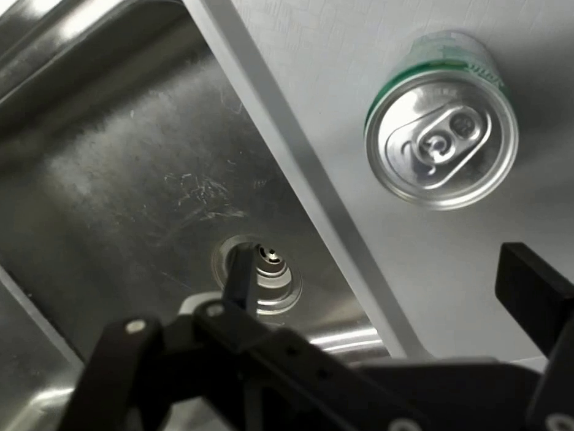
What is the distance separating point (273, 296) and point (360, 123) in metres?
0.346

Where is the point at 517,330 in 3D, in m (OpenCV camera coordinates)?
(0.162, 0.080, 0.313)

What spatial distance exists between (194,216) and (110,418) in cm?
46.1

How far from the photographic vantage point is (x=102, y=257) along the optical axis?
608 millimetres

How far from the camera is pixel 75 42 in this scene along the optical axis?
0.326 meters

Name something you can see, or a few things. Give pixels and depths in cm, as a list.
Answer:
- textured tray (339,81): 26.7 cm

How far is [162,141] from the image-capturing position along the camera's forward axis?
1.618ft

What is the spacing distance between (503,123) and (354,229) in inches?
6.42

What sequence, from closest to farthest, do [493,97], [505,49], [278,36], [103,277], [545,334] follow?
[545,334], [493,97], [505,49], [278,36], [103,277]

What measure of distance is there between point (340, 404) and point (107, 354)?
5.2cm

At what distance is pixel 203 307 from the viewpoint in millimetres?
114

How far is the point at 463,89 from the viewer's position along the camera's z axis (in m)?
0.153

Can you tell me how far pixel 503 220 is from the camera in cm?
27.7

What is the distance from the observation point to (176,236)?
55.8 cm

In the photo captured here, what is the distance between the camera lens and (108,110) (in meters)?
0.497

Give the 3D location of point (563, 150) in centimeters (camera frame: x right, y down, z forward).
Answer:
(15.5, -3.7, 24.8)

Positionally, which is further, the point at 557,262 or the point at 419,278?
the point at 419,278

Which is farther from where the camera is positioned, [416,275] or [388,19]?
[416,275]
